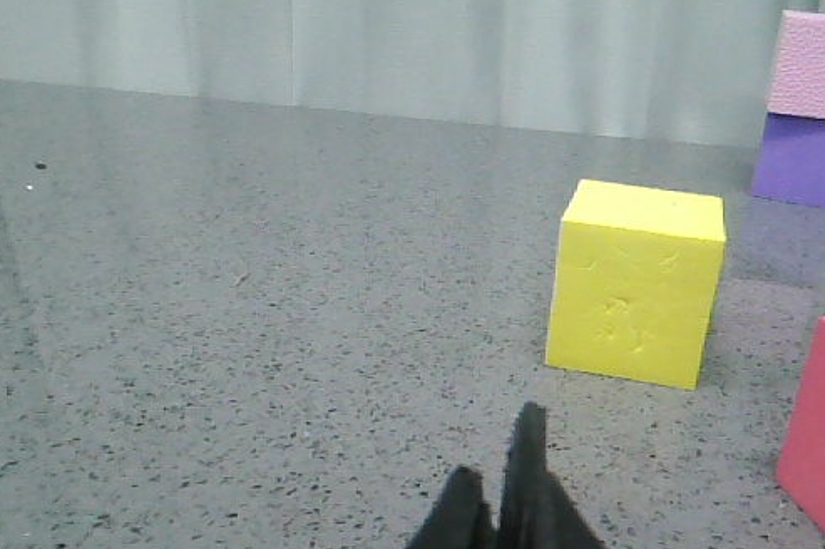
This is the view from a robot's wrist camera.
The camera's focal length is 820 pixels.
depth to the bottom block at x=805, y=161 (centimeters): 56.3
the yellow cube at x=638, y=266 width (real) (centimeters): 5.9
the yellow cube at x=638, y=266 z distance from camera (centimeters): 30.4
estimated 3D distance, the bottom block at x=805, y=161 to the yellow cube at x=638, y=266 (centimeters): 31.6
